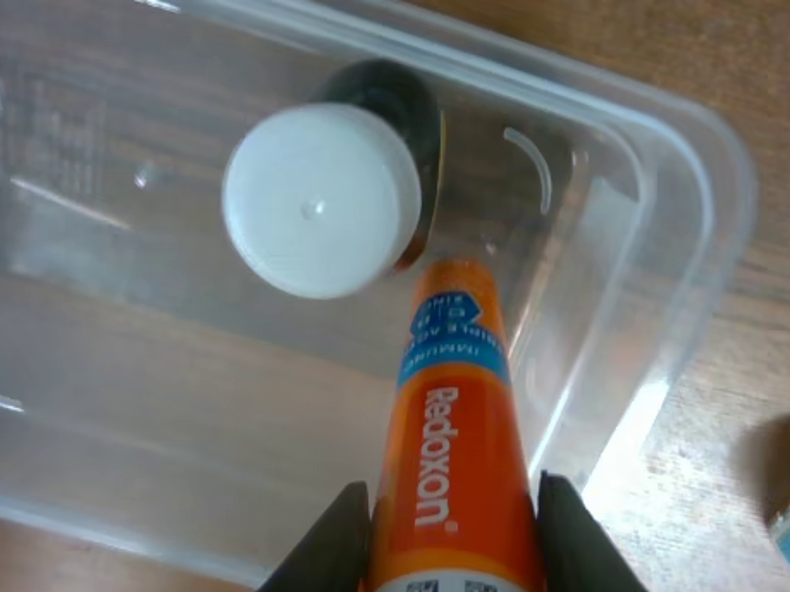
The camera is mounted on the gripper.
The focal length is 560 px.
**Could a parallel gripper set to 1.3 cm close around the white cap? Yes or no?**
No.

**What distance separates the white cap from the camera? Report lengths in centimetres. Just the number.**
8.4

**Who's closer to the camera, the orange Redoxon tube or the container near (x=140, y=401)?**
orange Redoxon tube

